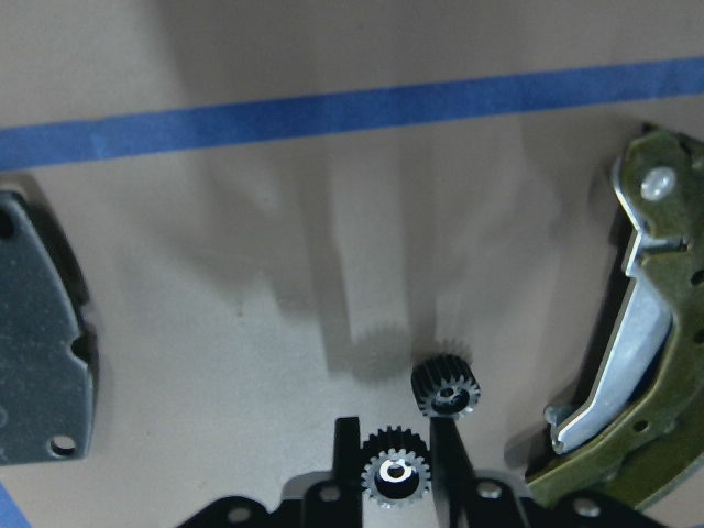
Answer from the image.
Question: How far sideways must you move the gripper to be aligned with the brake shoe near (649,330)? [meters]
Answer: Approximately 0.083 m to the right.

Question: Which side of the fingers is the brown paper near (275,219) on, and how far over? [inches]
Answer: Best guess: 1.3 in to the left.

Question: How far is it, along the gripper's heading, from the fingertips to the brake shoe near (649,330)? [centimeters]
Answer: The brake shoe near (649,330): 1.0 cm.

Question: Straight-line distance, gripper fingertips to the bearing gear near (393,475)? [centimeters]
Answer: Approximately 0.8 cm.

